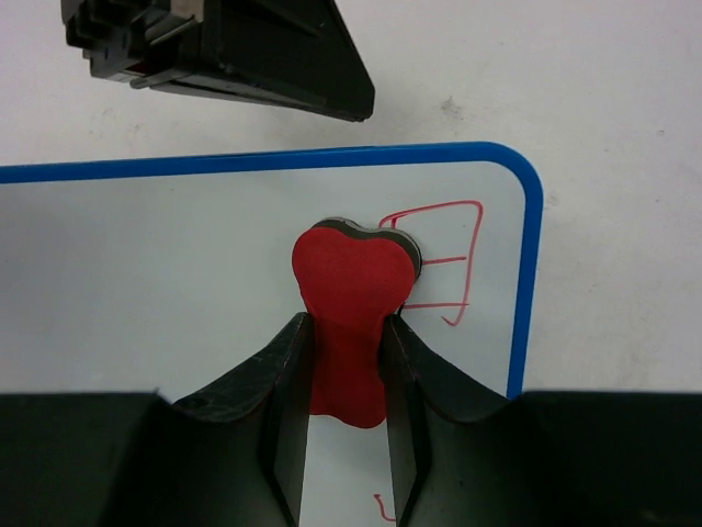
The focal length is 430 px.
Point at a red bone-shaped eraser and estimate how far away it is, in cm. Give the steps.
Position in the image: (349, 275)
Edge pixels: (320, 414), (364, 229)
Apparent size = √((364 − 320)² + (414 − 229)²) = 190 px
Real size ≈ 6.2 cm
Depth = focal length × real size / apparent size = 430 × 6.2 / 190 = 14.0 cm
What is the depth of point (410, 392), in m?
0.080
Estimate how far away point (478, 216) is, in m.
0.143
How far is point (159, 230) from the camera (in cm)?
14.7
